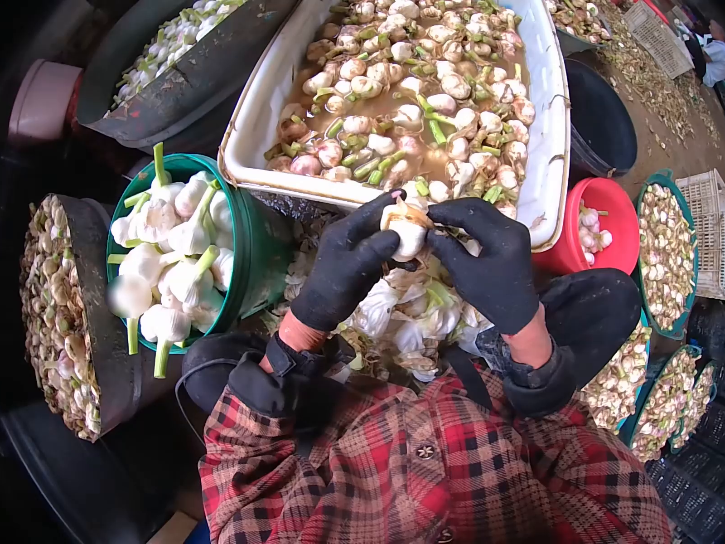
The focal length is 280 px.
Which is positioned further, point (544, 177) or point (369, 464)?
point (544, 177)

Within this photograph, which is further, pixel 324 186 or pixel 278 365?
pixel 324 186

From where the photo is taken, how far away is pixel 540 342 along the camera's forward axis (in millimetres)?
210

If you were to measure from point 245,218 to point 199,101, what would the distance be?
25.3 centimetres

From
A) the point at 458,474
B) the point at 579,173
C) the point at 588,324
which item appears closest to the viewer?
the point at 458,474

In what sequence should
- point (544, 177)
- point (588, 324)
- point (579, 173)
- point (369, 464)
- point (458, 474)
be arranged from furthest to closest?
1. point (579, 173)
2. point (544, 177)
3. point (588, 324)
4. point (369, 464)
5. point (458, 474)

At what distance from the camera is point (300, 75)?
43.1cm

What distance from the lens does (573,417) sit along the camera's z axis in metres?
0.199

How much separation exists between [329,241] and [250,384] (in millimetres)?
159

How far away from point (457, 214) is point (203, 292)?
12.65 inches

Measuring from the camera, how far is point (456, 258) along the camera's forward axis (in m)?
0.221

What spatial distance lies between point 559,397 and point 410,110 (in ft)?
1.547

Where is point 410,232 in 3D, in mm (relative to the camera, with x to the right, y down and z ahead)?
(40, -33, 230)

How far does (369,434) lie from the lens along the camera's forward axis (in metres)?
0.244

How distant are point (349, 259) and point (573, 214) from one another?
49.4 centimetres

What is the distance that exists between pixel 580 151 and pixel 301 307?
21.92 inches

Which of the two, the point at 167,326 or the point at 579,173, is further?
the point at 579,173

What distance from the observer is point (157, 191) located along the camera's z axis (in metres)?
0.318

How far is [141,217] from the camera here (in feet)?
0.908

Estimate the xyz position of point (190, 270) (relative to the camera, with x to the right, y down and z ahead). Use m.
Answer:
(-0.216, -0.003, 0.302)

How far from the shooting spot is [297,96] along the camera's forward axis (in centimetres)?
43.6

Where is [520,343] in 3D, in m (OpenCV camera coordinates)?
(0.141, 0.063, 0.215)

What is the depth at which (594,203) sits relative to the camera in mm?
533
